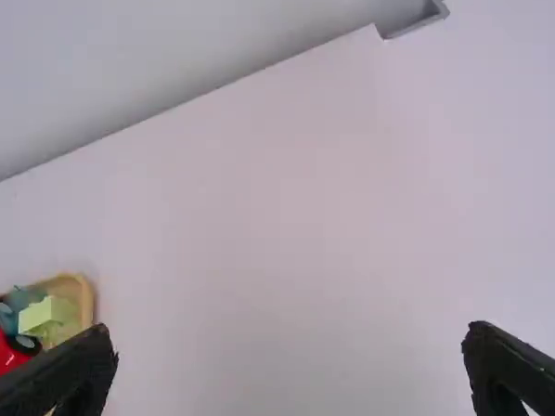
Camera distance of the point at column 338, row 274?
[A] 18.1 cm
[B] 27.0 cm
[B] 27.0 cm
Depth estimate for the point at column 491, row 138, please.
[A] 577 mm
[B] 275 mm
[B] 275 mm
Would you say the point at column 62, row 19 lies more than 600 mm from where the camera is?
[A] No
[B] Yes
[A] No
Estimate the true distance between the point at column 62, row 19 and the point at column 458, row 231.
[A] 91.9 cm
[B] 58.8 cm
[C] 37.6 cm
[C] 37.6 cm
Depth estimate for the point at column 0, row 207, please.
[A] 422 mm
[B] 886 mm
[A] 422 mm
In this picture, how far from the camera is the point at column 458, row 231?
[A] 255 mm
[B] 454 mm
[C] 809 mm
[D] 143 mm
[A] 255 mm
